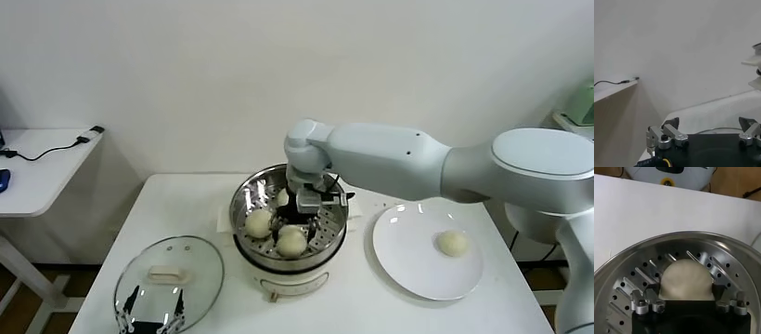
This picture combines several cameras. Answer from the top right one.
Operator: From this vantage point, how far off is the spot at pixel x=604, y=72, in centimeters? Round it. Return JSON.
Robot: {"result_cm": 80}
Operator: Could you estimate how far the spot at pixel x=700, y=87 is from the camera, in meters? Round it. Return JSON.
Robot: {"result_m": 0.71}
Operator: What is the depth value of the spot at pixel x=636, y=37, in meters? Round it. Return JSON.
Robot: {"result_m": 0.72}
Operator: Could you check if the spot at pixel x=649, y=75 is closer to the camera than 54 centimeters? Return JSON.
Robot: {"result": false}
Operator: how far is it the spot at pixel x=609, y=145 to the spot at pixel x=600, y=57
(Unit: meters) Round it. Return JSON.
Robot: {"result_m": 0.49}
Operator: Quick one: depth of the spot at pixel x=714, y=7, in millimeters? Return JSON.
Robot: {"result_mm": 625}
